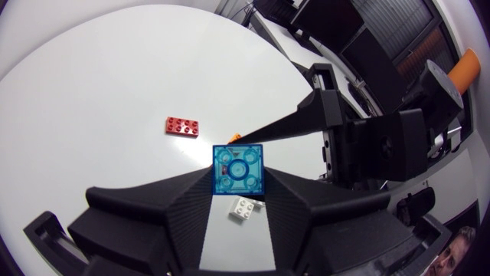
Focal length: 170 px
Measured across, the translucent blue brick comes to 3.0 cm.
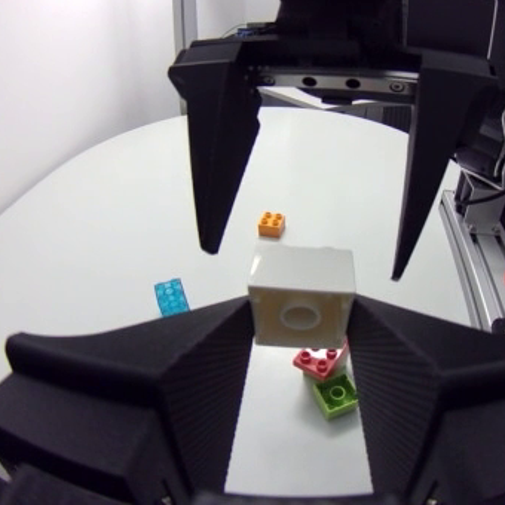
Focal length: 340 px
Measured across, the white duplo block comes to 3.0 cm.
